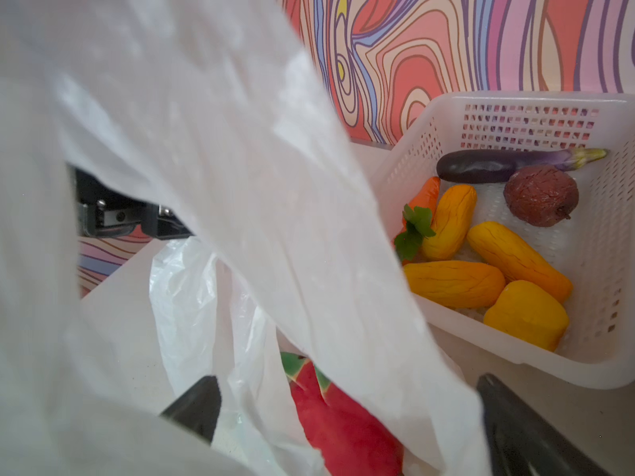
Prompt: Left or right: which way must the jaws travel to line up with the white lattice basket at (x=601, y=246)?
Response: right

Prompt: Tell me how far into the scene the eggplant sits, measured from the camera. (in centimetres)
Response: 40.3

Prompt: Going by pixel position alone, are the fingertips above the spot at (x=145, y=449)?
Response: yes

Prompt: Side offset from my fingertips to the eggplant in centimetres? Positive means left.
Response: -20.2

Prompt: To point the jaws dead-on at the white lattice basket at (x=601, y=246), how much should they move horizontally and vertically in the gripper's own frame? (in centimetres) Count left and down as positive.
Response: [-25.5, 3.9]

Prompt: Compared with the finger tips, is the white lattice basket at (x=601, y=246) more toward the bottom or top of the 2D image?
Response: top

